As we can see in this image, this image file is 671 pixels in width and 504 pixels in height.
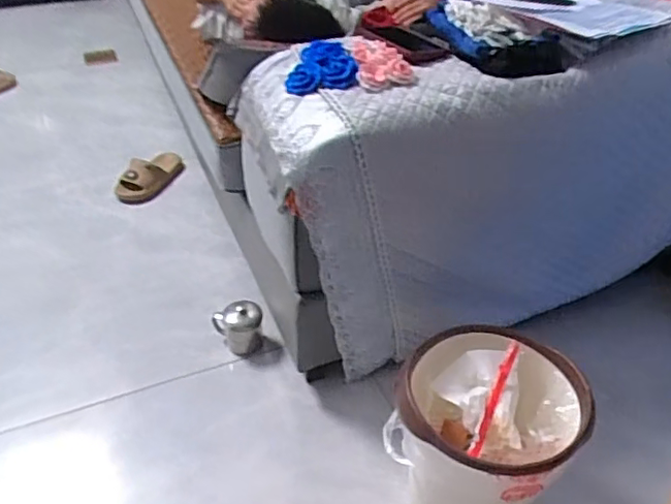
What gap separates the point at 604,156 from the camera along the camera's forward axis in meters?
1.147

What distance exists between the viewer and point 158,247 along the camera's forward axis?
150.2 cm

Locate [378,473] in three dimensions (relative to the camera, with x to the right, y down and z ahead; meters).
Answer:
(0.076, 0.393, 1.095)

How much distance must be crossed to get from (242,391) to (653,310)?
0.923 meters

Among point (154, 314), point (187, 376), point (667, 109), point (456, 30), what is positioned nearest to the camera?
point (456, 30)

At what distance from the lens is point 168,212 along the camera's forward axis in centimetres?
159.2

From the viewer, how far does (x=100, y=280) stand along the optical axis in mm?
1415

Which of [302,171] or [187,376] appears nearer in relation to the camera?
[302,171]

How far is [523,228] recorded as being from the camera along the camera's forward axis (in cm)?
118.1

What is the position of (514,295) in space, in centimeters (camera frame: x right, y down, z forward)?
(36.9, 9.0, 127.1)

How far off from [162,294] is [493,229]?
74.5cm

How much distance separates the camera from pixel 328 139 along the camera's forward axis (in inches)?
34.50

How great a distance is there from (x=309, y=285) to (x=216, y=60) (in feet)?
1.370

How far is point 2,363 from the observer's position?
1253 mm

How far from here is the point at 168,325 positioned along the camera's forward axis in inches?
52.94

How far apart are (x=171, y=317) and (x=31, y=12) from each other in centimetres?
147.0

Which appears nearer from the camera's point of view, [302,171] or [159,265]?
[302,171]

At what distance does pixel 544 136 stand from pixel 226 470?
2.599 feet

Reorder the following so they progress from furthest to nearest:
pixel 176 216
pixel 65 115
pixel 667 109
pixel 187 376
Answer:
pixel 65 115 → pixel 176 216 → pixel 187 376 → pixel 667 109

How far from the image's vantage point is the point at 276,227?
3.247 feet

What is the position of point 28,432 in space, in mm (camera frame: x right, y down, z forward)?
(-559, 328, 1122)

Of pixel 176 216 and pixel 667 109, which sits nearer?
pixel 667 109

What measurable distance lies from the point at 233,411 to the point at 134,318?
1.119 ft
